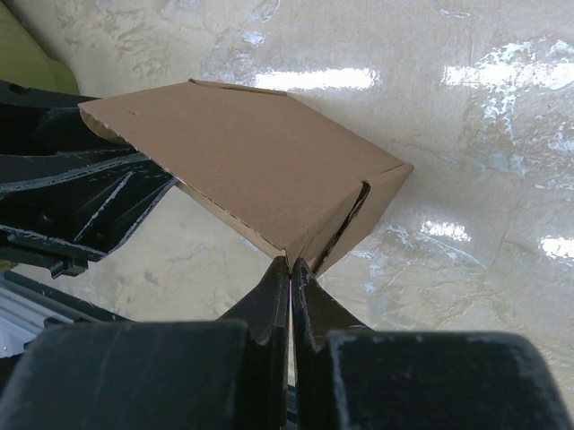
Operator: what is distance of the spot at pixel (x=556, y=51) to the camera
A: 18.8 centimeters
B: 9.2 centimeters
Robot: A
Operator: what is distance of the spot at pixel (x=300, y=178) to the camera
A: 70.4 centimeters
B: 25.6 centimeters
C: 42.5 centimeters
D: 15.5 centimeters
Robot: D
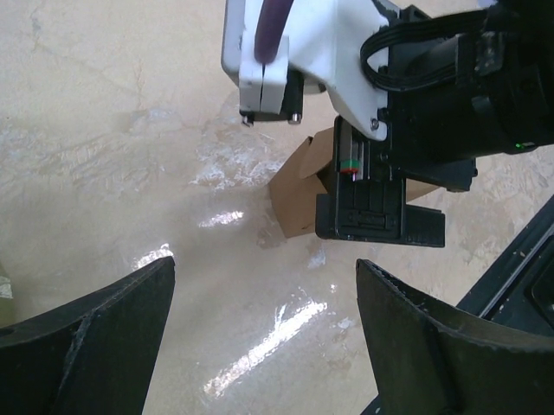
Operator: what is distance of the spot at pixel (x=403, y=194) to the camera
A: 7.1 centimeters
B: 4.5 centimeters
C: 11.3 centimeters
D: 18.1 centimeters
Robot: D
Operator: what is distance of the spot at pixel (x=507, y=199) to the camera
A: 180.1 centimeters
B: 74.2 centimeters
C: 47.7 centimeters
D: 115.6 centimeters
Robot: C
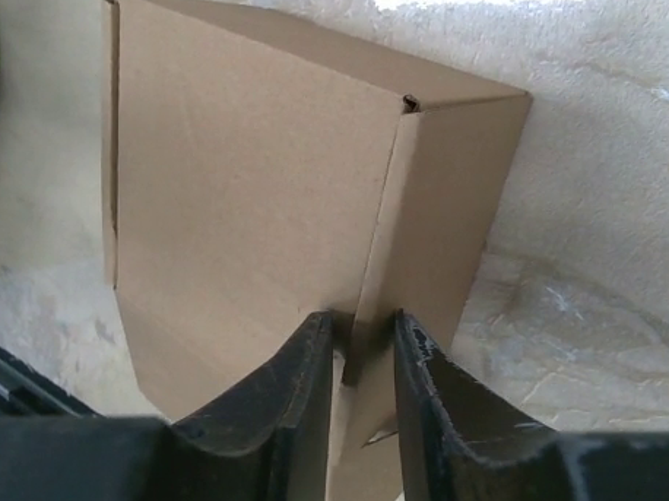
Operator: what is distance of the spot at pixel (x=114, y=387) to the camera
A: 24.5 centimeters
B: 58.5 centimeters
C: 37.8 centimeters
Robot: C
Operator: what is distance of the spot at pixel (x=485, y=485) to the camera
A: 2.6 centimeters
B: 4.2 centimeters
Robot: B
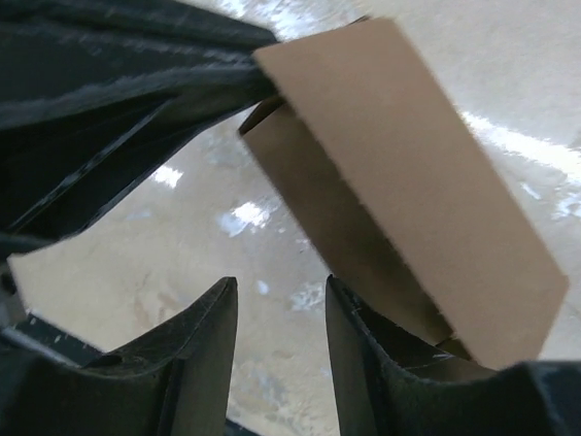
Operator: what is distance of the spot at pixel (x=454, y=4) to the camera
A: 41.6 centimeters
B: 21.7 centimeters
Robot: B
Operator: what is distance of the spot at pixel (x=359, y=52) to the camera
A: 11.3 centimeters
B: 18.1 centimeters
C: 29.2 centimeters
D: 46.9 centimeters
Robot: A
